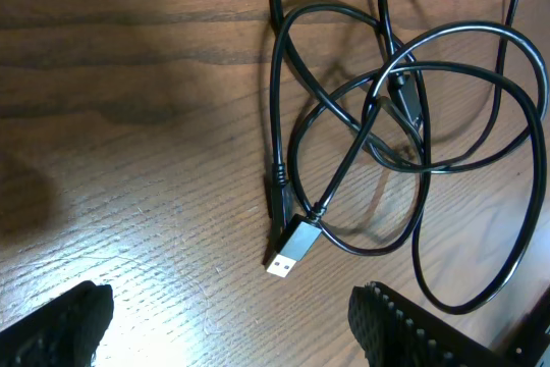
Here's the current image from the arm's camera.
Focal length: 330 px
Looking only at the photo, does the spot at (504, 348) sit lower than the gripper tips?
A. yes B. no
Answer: A
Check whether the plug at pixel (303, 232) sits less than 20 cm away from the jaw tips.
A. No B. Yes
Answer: B
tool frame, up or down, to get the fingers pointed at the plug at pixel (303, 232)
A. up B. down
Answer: B
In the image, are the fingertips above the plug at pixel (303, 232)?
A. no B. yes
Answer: A
